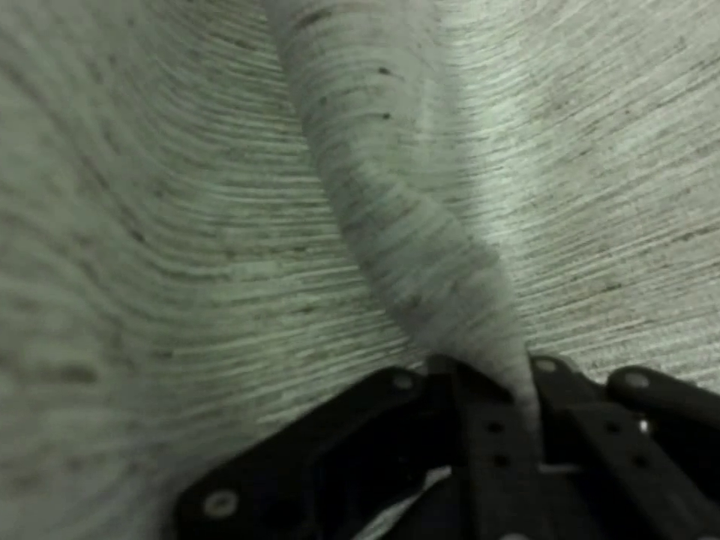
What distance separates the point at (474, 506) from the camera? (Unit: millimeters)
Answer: 76
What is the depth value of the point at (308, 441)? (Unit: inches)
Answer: 4.0
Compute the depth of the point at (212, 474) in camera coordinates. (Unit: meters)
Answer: 0.094
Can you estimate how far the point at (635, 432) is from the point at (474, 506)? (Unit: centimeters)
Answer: 3.7
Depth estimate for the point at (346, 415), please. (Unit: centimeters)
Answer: 10.8
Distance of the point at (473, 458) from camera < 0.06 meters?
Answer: no
